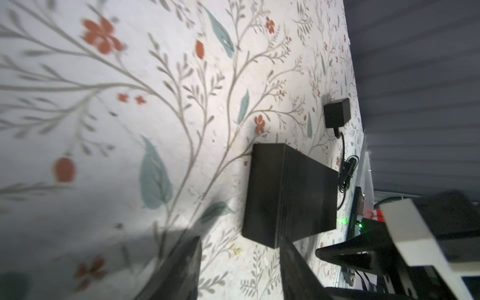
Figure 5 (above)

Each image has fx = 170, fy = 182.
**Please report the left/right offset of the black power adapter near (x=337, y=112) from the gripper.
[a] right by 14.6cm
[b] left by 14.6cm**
a

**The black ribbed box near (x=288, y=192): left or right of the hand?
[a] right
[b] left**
a

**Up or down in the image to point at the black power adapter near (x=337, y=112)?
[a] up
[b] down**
a

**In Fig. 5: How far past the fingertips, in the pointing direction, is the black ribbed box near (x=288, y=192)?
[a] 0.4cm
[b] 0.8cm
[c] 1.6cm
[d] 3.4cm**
d

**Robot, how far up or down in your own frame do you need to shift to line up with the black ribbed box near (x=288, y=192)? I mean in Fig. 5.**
Up by 0.8cm.

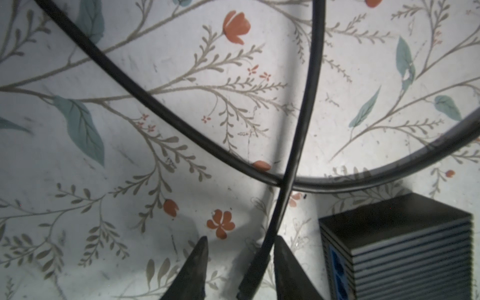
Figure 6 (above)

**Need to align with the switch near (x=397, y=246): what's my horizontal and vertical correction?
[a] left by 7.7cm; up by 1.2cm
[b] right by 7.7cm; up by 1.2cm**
b

